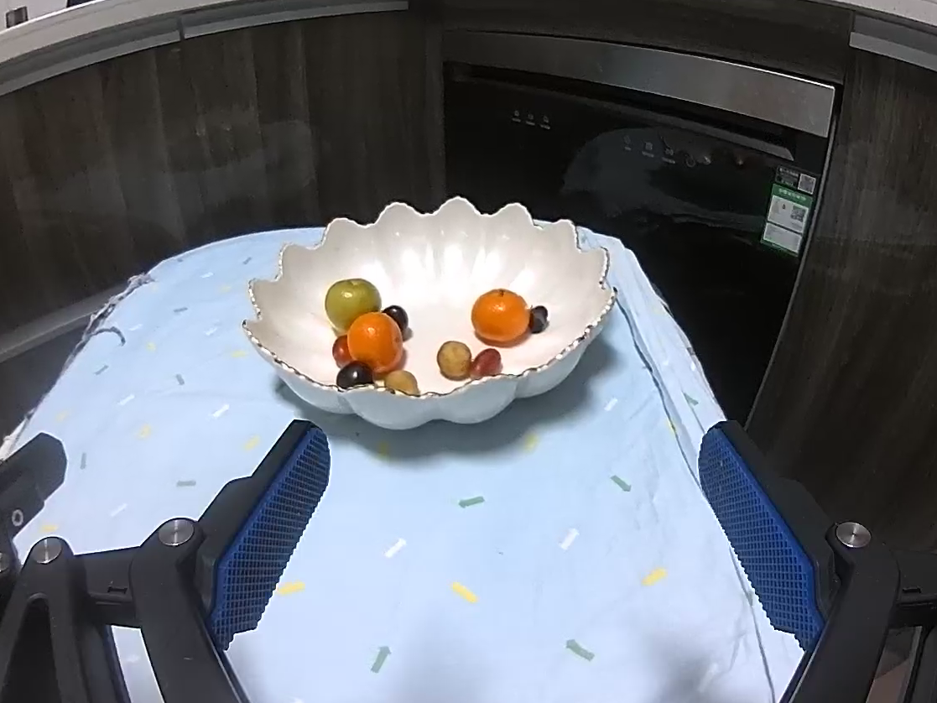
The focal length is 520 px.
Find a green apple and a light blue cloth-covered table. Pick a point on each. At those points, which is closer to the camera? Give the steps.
Green apple: at (350, 304), depth ≈ 39.7 cm
Light blue cloth-covered table: at (474, 539), depth ≈ 25.9 cm
Comparison: 25.9 < 39.7
Closer: light blue cloth-covered table
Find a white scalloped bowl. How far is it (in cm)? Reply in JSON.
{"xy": [424, 405], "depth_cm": 28.2}
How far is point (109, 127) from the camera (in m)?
0.49
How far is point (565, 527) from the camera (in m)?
0.27
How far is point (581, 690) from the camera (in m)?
0.17
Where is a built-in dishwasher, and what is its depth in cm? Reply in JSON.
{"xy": [633, 153], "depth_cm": 57.4}
